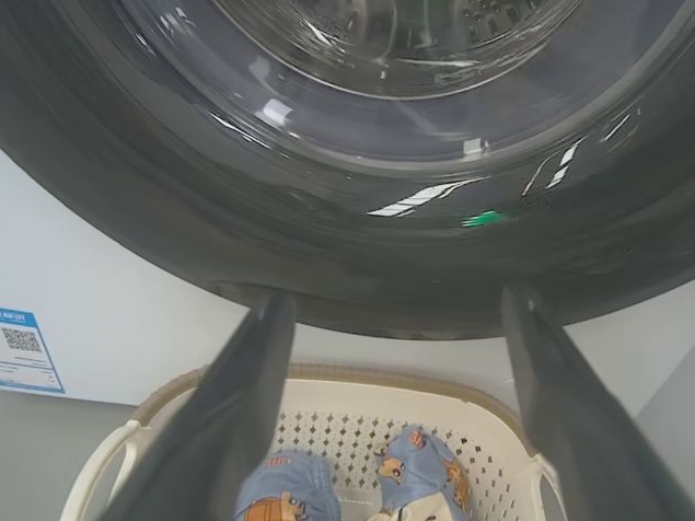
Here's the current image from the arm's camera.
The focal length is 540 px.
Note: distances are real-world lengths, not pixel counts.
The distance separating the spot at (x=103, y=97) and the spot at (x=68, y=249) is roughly 14 cm.
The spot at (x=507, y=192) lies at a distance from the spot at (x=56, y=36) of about 25 cm.
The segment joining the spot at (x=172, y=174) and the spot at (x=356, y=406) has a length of 24 cm.
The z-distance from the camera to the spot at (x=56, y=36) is 27 cm.
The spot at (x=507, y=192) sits 30 cm from the camera.
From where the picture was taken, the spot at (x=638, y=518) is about 6 cm away.
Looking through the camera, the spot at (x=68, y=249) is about 39 cm away.
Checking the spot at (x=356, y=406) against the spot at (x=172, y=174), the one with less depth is the spot at (x=172, y=174).
